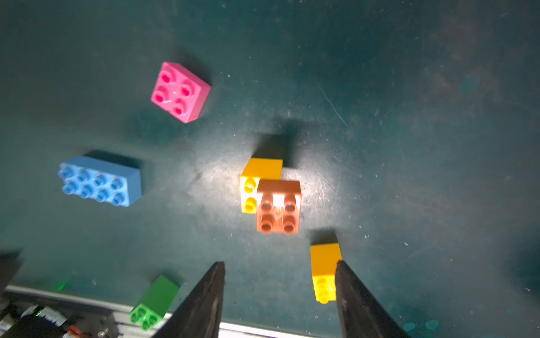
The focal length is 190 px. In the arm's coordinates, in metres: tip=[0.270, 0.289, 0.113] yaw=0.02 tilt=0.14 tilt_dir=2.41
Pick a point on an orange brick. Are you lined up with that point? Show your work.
Orange brick: pixel (278, 194)
Where the gripper would land: (281, 217)
Error right in the image ≈ -0.003 m
Error up in the image ≈ 0.017 m
Image right, in the arm's axes = (cos(yaw), sin(yaw)) = (cos(0.02), sin(0.02)) = (1.000, 0.020)
Image up, in the arm's axes = (-sin(yaw), cos(yaw)) = (-0.020, 1.000)
Move = error right × image right + error up × image up = -0.003 × (1.000, 0.020) + 0.017 × (-0.020, 1.000) = (-0.003, 0.017) m
Target = tip + move = (0.270, 0.289) + (-0.003, 0.017) = (0.267, 0.306) m
Length of the move = √((-0.003)² + 0.017²) = 0.017 m
Lined up (within 0.02 m)? 0.017 < 0.02, so yes
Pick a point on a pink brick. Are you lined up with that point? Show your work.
Pink brick: pixel (180, 90)
Where the gripper would land: (281, 217)
Error right in the image ≈ -0.082 m
Error up in the image ≈ 0.079 m
Image right, in the arm's axes = (cos(yaw), sin(yaw)) = (cos(0.02), sin(0.02)) = (1.000, 0.020)
Image up, in the arm's axes = (-sin(yaw), cos(yaw)) = (-0.020, 1.000)
Move = error right × image right + error up × image up = -0.082 × (1.000, 0.020) + 0.079 × (-0.020, 1.000) = (-0.084, 0.077) m
Target = tip + move = (0.270, 0.289) + (-0.084, 0.077) = (0.186, 0.366) m
Length of the move = √((-0.084)² + 0.077²) = 0.114 m
Lined up (within 0.02 m)? 0.114 ≥ 0.02, so no
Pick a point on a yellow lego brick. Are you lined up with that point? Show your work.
Yellow lego brick: pixel (325, 254)
Where the gripper would land: (281, 217)
Error right in the image ≈ 0.046 m
Error up in the image ≈ -0.075 m
Image right, in the arm's axes = (cos(yaw), sin(yaw)) = (cos(0.02), sin(0.02)) = (1.000, 0.020)
Image up, in the arm's axes = (-sin(yaw), cos(yaw)) = (-0.020, 1.000)
Move = error right × image right + error up × image up = 0.046 × (1.000, 0.020) + (-0.075) × (-0.020, 1.000) = (0.048, -0.074) m
Target = tip + move = (0.270, 0.289) + (0.048, -0.074) = (0.318, 0.215) m
Length of the move = √(0.048² + (-0.074)²) = 0.088 m
Lined up (within 0.02 m)? 0.088 ≥ 0.02, so no
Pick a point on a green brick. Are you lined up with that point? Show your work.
Green brick: pixel (147, 315)
Where the gripper would land: (281, 217)
Error right in the image ≈ -0.162 m
Error up in the image ≈ -0.160 m
Image right, in the arm's axes = (cos(yaw), sin(yaw)) = (cos(0.02), sin(0.02)) = (1.000, 0.020)
Image up, in the arm's axes = (-sin(yaw), cos(yaw)) = (-0.020, 1.000)
Move = error right × image right + error up × image up = -0.162 × (1.000, 0.020) + (-0.160) × (-0.020, 1.000) = (-0.159, -0.163) m
Target = tip + move = (0.270, 0.289) + (-0.159, -0.163) = (0.111, 0.126) m
Length of the move = √((-0.159)² + (-0.163)²) = 0.228 m
Lined up (within 0.02 m)? 0.228 ≥ 0.02, so no
